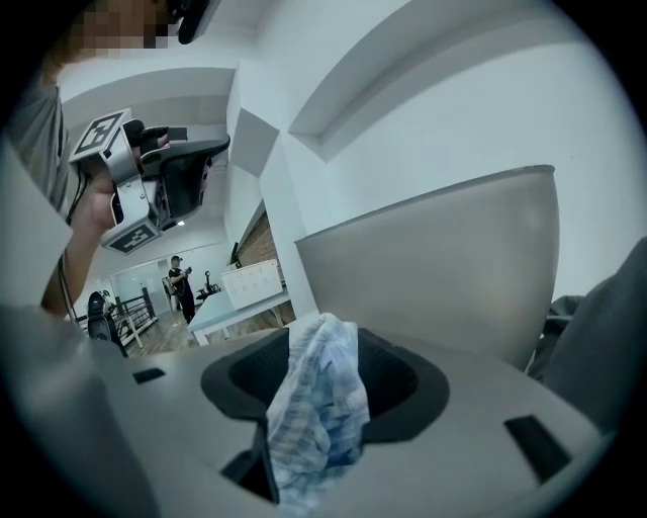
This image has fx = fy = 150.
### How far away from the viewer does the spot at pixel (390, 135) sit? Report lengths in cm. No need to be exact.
37 centimetres

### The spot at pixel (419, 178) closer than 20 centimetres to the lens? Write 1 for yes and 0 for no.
0

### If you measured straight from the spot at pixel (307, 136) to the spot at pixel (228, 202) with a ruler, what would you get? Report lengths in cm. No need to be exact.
266 centimetres

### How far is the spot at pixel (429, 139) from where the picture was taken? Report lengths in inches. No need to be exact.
12 inches

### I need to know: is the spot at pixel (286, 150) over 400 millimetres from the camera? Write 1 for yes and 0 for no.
1

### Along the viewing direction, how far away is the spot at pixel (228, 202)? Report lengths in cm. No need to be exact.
254 centimetres

